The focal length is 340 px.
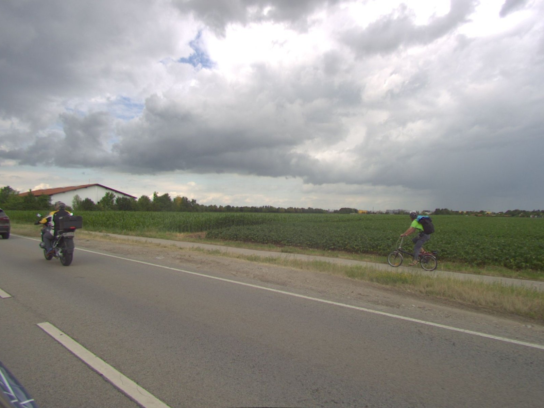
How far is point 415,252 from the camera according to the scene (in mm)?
10629

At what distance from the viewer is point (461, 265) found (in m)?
10.9

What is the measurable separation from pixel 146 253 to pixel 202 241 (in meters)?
7.52

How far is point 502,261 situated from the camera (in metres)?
10.8

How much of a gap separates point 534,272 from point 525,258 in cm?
67

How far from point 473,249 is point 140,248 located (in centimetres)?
1255

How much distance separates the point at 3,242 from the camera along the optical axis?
16.2 m

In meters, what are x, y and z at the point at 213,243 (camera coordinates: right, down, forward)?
(-3.16, 2.09, 18.27)

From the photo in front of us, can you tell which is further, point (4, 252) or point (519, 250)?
point (4, 252)

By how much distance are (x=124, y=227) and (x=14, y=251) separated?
14.8 metres

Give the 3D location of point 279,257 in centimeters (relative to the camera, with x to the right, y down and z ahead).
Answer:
(29, 198, 1292)

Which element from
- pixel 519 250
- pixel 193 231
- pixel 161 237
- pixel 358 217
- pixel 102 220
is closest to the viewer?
pixel 519 250

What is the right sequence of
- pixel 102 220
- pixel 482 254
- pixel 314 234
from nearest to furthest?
pixel 482 254 → pixel 314 234 → pixel 102 220

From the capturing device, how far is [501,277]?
9566 mm

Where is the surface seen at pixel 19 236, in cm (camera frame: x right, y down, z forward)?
(-1524, 190, 2032)

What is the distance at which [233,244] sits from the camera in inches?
693

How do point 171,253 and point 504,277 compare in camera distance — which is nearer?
point 504,277

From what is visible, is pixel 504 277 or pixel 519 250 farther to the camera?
pixel 519 250

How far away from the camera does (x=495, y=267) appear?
10.5 meters

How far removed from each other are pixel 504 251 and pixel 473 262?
0.96 metres

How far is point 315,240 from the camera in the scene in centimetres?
1541

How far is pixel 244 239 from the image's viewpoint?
1817cm

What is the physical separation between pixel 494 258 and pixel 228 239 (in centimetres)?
1237
